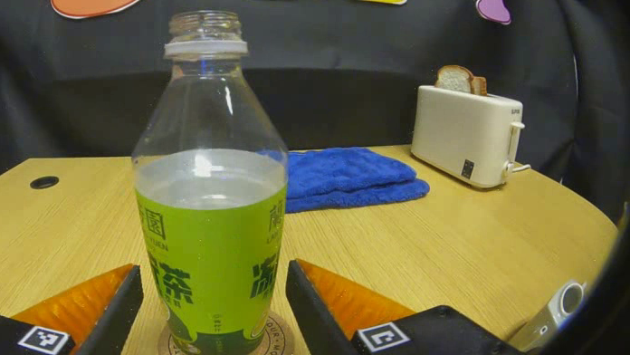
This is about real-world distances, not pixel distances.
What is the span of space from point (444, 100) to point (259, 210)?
44.3 centimetres

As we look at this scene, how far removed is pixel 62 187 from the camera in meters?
0.29

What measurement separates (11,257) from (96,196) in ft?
0.52

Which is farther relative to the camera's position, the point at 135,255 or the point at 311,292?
the point at 135,255

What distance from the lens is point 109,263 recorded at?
189 mm

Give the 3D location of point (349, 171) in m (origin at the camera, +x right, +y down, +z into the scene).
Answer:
(0.045, -0.008, 0.371)

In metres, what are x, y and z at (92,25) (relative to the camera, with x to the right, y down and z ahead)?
(-0.363, -0.306, 0.324)

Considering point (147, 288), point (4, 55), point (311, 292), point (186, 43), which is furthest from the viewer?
point (4, 55)

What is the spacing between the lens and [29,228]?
0.633 feet

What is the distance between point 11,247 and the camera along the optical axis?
0.16m

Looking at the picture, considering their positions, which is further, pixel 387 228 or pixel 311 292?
pixel 387 228

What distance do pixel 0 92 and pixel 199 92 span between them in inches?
25.82

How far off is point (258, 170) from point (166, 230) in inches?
1.50

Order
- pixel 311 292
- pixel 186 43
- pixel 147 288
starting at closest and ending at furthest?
1. pixel 186 43
2. pixel 311 292
3. pixel 147 288

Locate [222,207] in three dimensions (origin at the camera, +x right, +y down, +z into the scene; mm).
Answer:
(-28, 11, 84)

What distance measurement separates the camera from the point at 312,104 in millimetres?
490

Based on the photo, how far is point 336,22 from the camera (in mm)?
443

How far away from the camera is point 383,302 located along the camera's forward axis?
0.12 m

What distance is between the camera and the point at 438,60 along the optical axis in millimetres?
549

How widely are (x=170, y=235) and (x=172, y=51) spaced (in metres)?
0.07

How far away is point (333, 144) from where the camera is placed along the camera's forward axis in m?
0.54

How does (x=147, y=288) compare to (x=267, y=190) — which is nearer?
(x=267, y=190)
